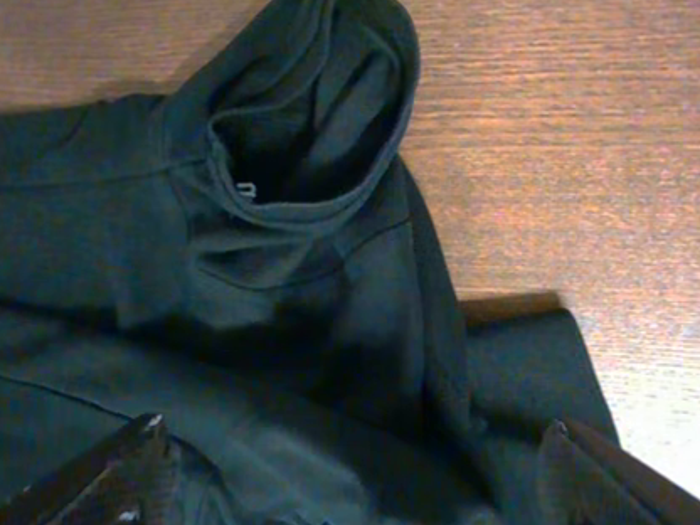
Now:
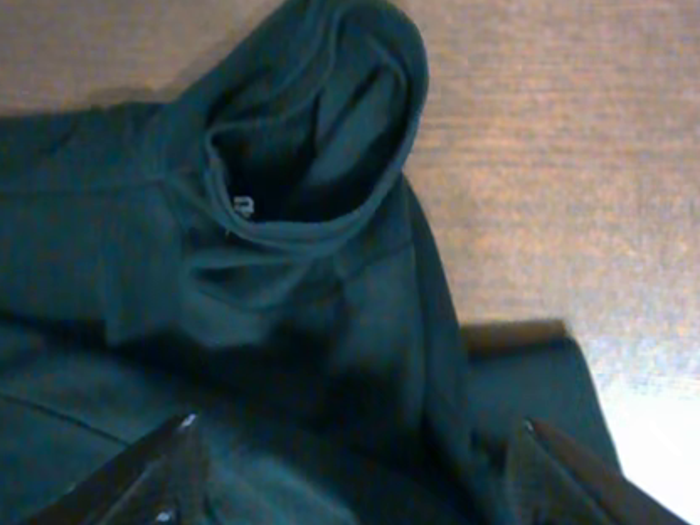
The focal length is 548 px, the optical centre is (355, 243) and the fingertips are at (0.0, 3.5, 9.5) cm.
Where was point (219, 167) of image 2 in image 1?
[222, 154]
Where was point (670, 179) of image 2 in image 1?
[656, 152]
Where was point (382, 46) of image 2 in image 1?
[376, 32]
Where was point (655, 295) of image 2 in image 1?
[645, 265]
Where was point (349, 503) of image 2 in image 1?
[353, 469]
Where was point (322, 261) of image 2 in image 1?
[323, 240]
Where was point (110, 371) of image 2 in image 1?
[122, 354]
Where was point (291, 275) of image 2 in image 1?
[294, 254]
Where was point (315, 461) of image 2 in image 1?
[320, 431]
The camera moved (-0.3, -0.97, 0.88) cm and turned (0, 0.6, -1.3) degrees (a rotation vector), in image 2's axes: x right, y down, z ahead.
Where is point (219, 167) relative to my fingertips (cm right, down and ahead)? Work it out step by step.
Same point in image 1: (222, 154)
Lens distortion: small, but the point shifts too little to triangulate reliably
Depth by eye: about 24.2 cm
Right of the camera = (x - centre x) * depth / focal length = (219 - 355) * 24.2 / 548 = -6.0 cm
Down from the camera = (y - centre y) * depth / focal length = (167 - 243) * 24.2 / 548 = -3.4 cm
From the fingertips = (right, down, depth) - fingertips = (-6.0, -3.4, 24.2) - (0.0, 3.5, 9.5) = (-6.0, -6.9, 14.7) cm
Between the fingers? no
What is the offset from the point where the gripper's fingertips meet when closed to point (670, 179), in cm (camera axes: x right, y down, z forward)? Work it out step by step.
Same point in image 1: (656, 152)
Lens distortion: small
With the camera's turn undone = (656, 152) rotated by (0, -0.6, 1.3) degrees = (651, 159)
Disparity in y = 159 - 179 = -20 px
Pixels from centre = 159 - 243 = -84 px
Depth = (focal length * move down - pixels from centre * move ahead) / disparity = (548 * (-0.97) - (-84) * 0.88) / (-20) = (-531.56 - (-73.92)) / (-20) = -457.64 / (-20) = 22.9 cm
Right of the camera = (x - centre x) * depth / focal length = (670 - 355) * 22.9 / 548 = 13.2 cm
Down from the camera = (y - centre y) * depth / focal length = (179 - 243) * 22.9 / 548 = -2.7 cm
From the fingertips = (right, down, depth) - fingertips = (13.2, -2.7, 22.9) - (0.0, 3.5, 9.5) = (13.2, -6.2, 13.4) cm
Between the fingers? no
